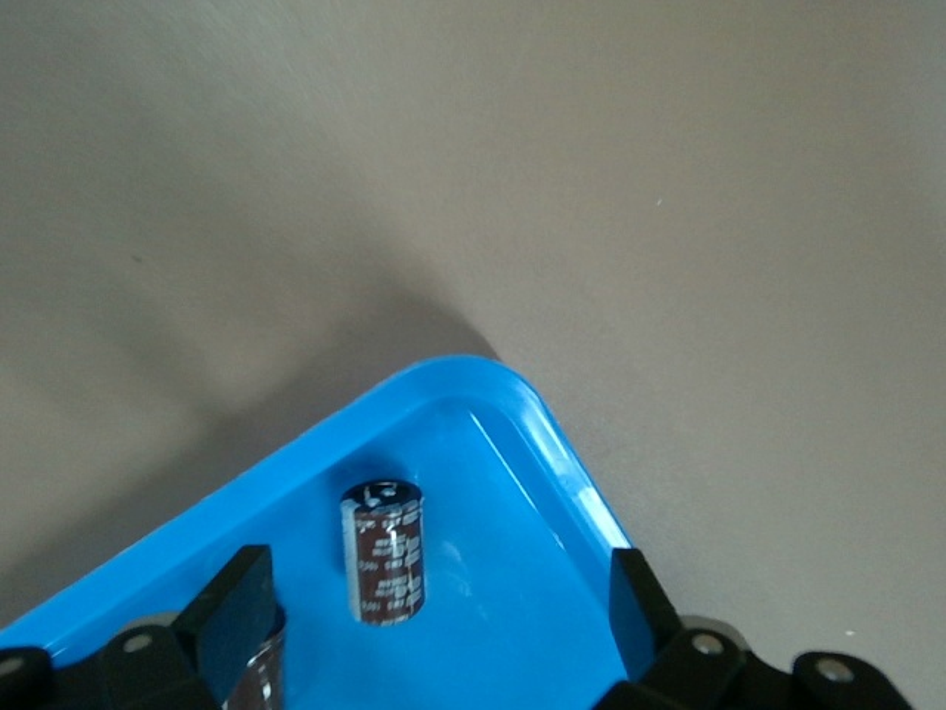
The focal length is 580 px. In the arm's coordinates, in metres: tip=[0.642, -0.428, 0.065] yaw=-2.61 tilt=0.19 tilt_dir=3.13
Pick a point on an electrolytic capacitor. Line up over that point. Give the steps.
Electrolytic capacitor: at (379, 509)
Spot straight below the gripper: (426, 500)
Gap right in the image ≈ -0.017 m
Gap up in the image ≈ 0.003 m
Image right, in the arm's axes = (cos(yaw), sin(yaw)) = (cos(-2.61), sin(-2.61)) = (-0.862, -0.507)
Image up, in the arm's axes = (-sin(yaw), cos(yaw)) = (0.507, -0.862)
Move = gap right × image right + gap up × image up = -0.017 × (-0.862, -0.507) + 0.003 × (0.507, -0.862) = (0.016, 0.006) m
New position = tip + move = (0.642, -0.428) + (0.016, 0.006) = (0.658, -0.422) m
Distance to move = √(0.016² + 0.006²) = 0.017 m
Already lined up (within 0.02 m)? 0.017 < 0.02, so yes
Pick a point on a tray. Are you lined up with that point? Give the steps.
Tray: at (510, 632)
Spot straight below the gripper: (426, 500)
Gap right in the image ≈ 0.036 m
Gap up in the image ≈ -0.072 m
Image right, in the arm's axes = (cos(yaw), sin(yaw)) = (cos(-2.61), sin(-2.61)) = (-0.862, -0.507)
Image up, in the arm's axes = (-sin(yaw), cos(yaw)) = (0.507, -0.862)
Move = gap right × image right + gap up × image up = 0.036 × (-0.862, -0.507) + (-0.072) × (0.507, -0.862) = (-0.068, 0.044) m
New position = tip + move = (0.642, -0.428) + (-0.068, 0.044) = (0.574, -0.384) m
Distance to move = √((-0.068)² + 0.044²) = 0.081 m
Lined up (within 0.02 m)? 0.081 ≥ 0.02, so no
